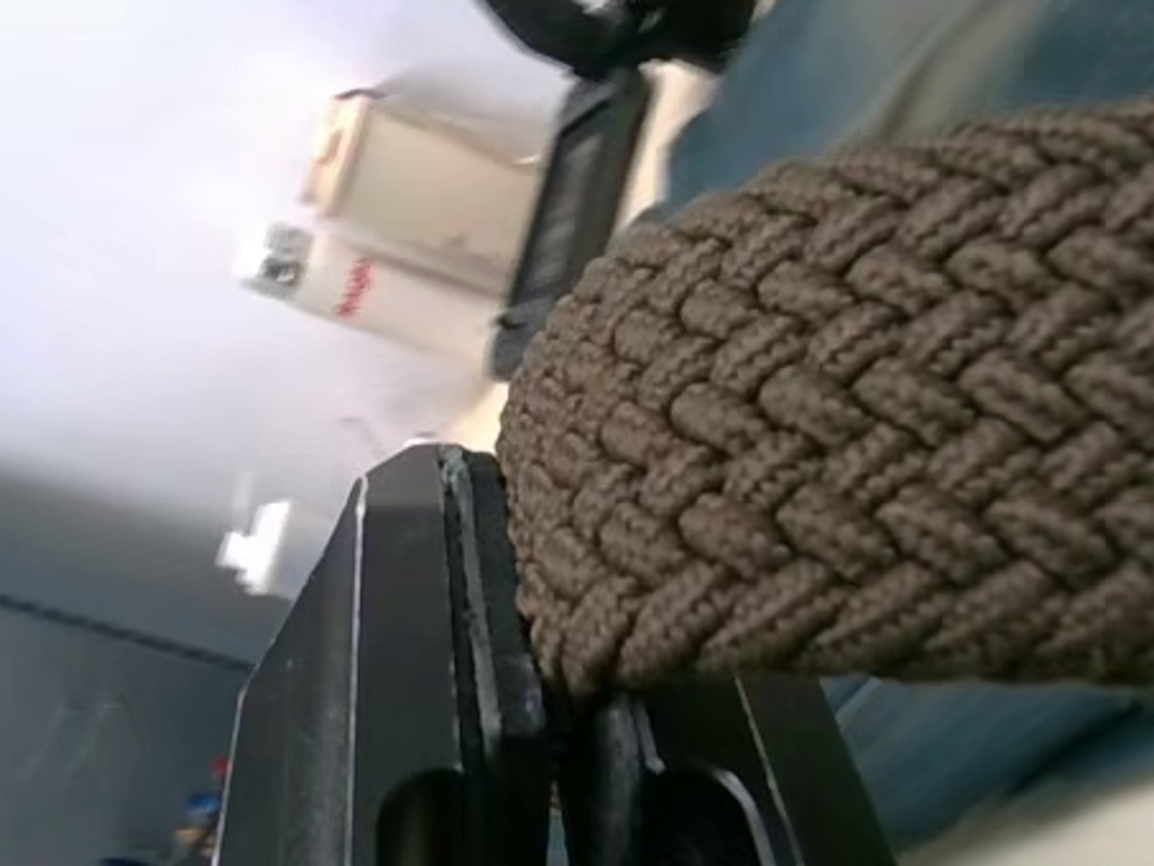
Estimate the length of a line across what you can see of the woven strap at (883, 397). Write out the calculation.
Physical size ≈ 3.1 cm
Edges: (883, 146), (883, 675)
Size in the image = 675 - 146 = 529 px
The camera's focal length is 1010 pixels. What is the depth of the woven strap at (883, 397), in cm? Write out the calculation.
Depth = focal length · physical size / size in the image = 1010 · 3.1 / 529 = 5.9 cm
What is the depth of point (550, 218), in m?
0.67
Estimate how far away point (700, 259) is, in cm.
6.2
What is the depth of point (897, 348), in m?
0.06
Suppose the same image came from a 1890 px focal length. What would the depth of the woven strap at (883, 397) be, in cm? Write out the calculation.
Depth = focal length · physical size / size in the image = 1890 · 3.1 / 529 = 11.1 cm
